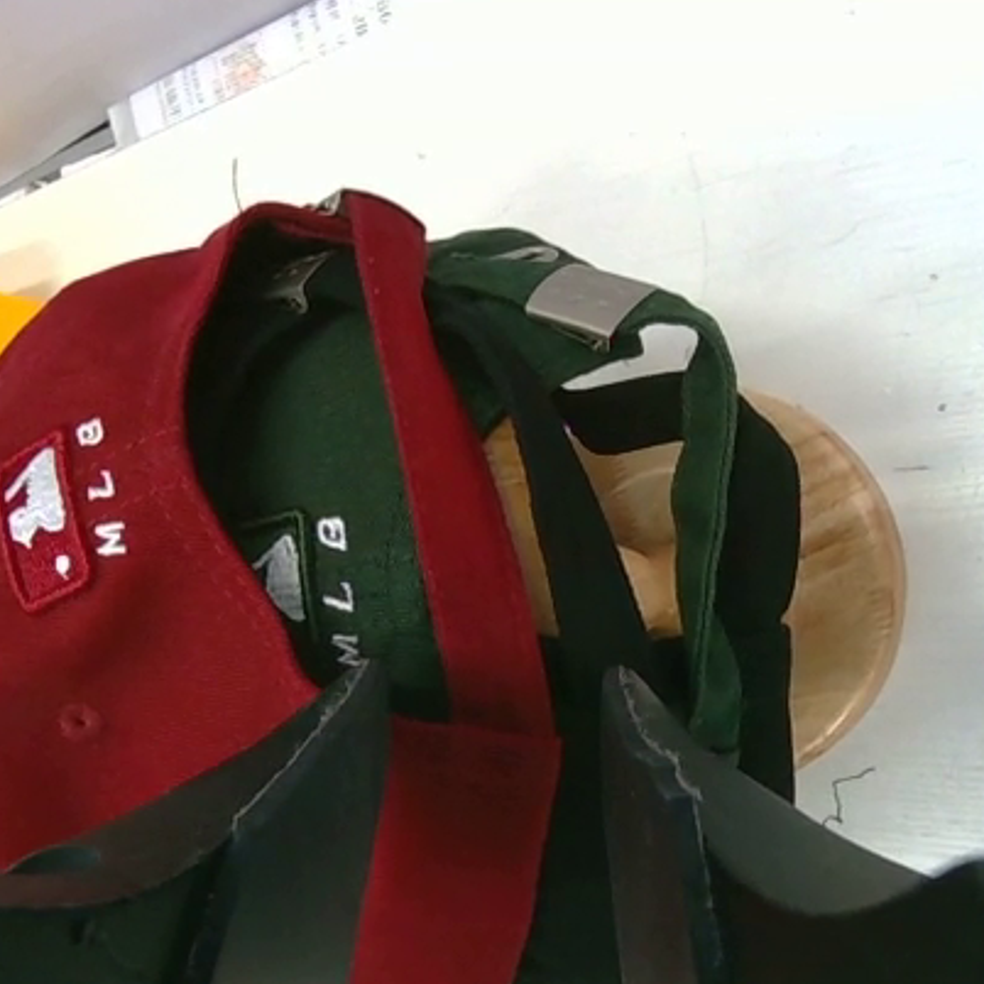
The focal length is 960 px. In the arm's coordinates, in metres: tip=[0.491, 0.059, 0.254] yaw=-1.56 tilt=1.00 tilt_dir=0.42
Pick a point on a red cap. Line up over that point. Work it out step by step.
Red cap: pixel (94, 649)
Spot straight below the gripper: (521, 686)
Gap right in the image ≈ -0.070 m
Gap up in the image ≈ 0.004 m
Image right, in the arm's axes = (cos(yaw), sin(yaw)) = (cos(-1.56), sin(-1.56)) = (0.011, -1.000)
Image up, in the arm's axes = (-sin(yaw), cos(yaw)) = (1.000, 0.011)
Move = gap right × image right + gap up × image up = -0.070 × (0.011, -1.000) + 0.004 × (1.000, 0.011) = (0.003, 0.070) m
Target = tip + move = (0.491, 0.059) + (0.003, 0.070) = (0.494, 0.129) m
Distance to move = √(0.003² + 0.070²) = 0.070 m
Lined up to begin with (within 0.02 m)? 0.070 ≥ 0.02, so no
